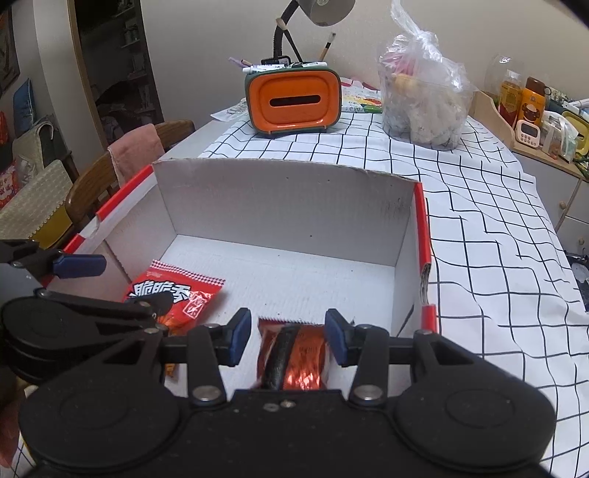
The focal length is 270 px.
Operator: The table located at (490, 257): more than 6.5 inches from the lens or not?
(A) Yes (B) No
Robot: A
Operator: Distance between the table located at (490, 257) and the shiny dark red packet located at (295, 359) please
(A) 20.7 inches (B) 10.5 inches (C) 5.3 inches
Robot: B
Operator: Identify the one closer to the camera: point (351, 68) or the shiny dark red packet located at (295, 359).
(A) the shiny dark red packet located at (295, 359) (B) point (351, 68)
Robot: A
Operator: Say how far point (204, 30) is from point (338, 203).
(A) 161.1 inches (B) 78.9 inches (C) 328.9 inches (D) 38.6 inches
Robot: D
